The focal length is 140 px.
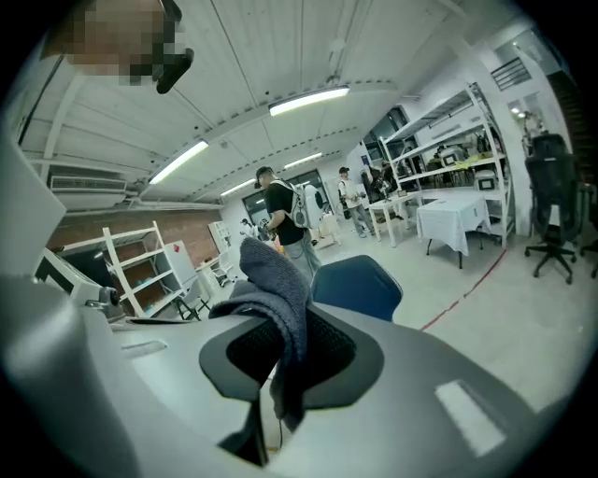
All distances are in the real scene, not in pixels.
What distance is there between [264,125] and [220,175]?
203.6 cm

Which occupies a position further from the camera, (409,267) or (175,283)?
(175,283)

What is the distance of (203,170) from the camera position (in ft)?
9.057

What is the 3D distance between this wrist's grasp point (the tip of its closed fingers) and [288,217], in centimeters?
130.6

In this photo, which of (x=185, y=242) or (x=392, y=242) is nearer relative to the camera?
(x=392, y=242)

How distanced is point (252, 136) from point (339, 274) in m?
2.987

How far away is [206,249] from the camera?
4.065 metres

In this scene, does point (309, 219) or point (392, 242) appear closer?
point (309, 219)

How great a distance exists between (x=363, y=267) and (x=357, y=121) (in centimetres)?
409.5

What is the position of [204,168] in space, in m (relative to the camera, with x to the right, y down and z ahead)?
(-2.131, -1.509, 2.707)

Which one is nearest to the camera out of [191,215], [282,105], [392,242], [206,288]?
[282,105]

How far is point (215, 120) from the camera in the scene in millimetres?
1575

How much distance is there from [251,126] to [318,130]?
5.706 ft

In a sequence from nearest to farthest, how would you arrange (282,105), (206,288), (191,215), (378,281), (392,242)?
(378,281)
(282,105)
(392,242)
(206,288)
(191,215)

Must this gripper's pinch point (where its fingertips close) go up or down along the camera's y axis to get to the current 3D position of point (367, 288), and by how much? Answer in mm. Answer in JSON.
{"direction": "down", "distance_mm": 199}

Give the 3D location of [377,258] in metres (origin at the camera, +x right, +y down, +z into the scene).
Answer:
(1.264, 0.377, 2.058)

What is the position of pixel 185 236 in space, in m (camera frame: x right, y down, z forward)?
(-3.127, 0.060, 3.337)

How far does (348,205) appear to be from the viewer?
3.019 m

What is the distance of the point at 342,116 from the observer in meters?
2.587

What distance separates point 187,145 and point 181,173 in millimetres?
954

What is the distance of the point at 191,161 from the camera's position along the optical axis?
7.208 ft

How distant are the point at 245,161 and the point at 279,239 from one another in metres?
2.947

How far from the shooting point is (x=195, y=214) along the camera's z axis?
406.6 cm

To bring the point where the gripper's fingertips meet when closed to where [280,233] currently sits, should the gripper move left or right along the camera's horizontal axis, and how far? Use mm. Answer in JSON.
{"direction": "left", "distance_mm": 167}

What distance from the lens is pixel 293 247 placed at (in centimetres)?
144.7

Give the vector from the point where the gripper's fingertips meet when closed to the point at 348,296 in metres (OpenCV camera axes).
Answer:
(0.245, 0.240, 0.509)

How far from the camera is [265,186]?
148.3 centimetres
